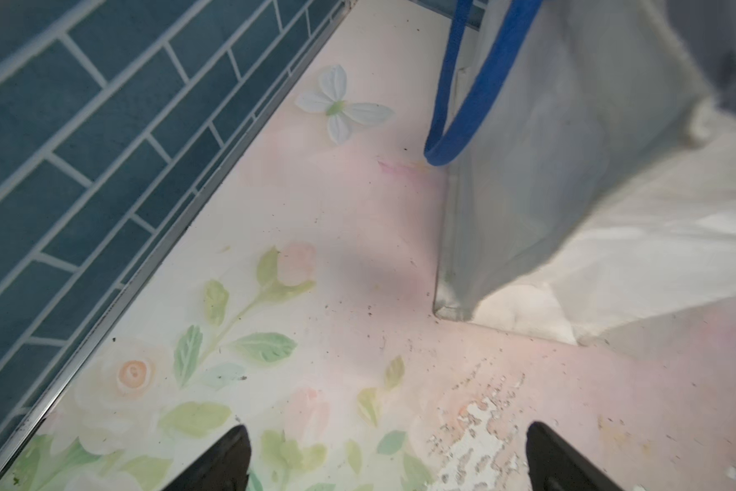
**What advance is still needed to bring the fingertips level with the canvas bag at 606,211? A rough figure will do.**
0.03 m

**how much to nudge the hand left or right for the canvas bag at 606,211
A rough figure will do.**
right 0.07 m

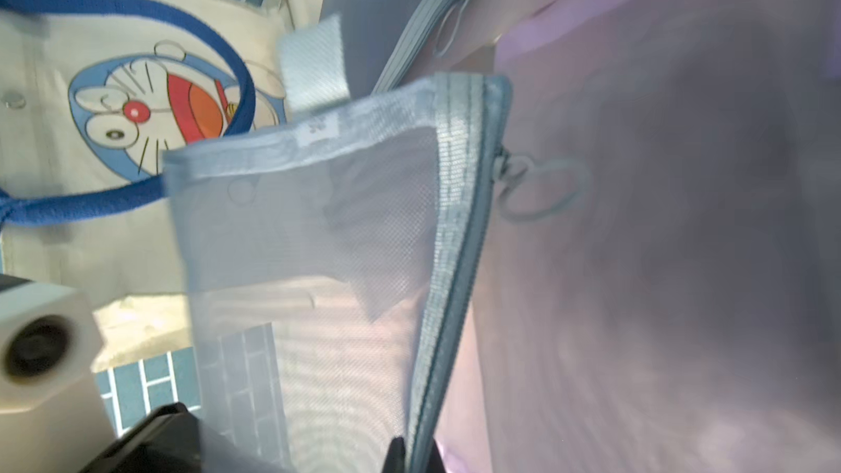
**What advance is still needed to bring the fingertips level with the canvas bag at 72,69? A rough figure will do.**
0.23 m

**how much to nudge the hand left or right for the canvas bag at 72,69
A rough figure will do.**
left 0.25 m

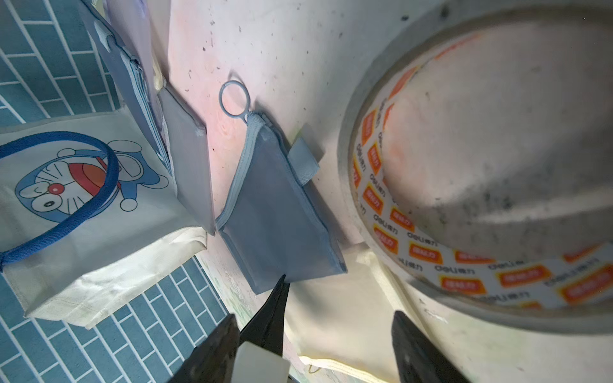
**What advance is still needed to bring the fingertips level with the canvas bag at 73,282? A rough figure will do.**
0.16 m

**how much to nudge the hand left or right for the canvas bag at 73,282
A rough figure will do.**
left 0.33 m

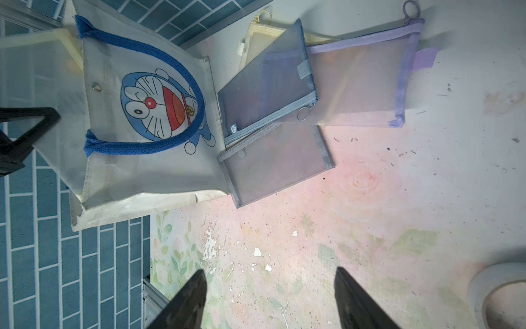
**What advance is still needed to bring the fingertips level with the canvas bag at 154,111? A rough figure will do.**
0.25 m

**how much to nudge the hand left or right for the canvas bag at 154,111
A rough figure will do.**
left 0.19 m

